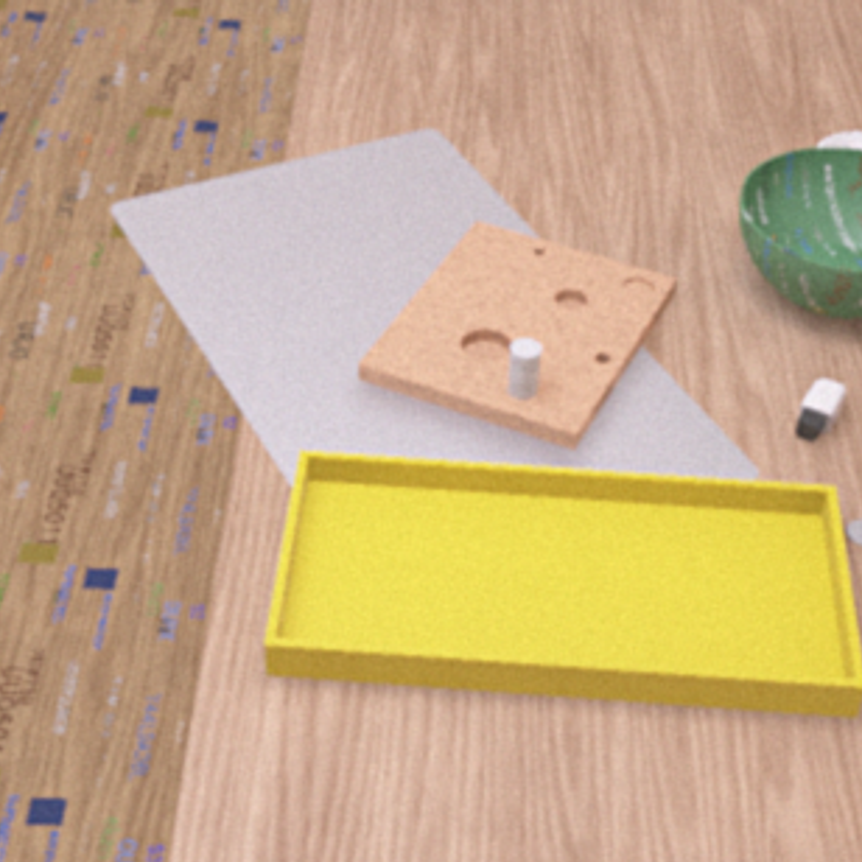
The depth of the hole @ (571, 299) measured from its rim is 0.9cm.
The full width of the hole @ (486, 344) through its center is 3.5cm.
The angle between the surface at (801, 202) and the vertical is 33 deg.
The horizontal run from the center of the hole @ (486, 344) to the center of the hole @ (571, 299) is 8.0cm.
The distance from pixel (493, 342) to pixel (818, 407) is 21.8cm.
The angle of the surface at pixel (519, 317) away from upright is 90 deg.
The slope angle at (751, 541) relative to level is 0 deg.
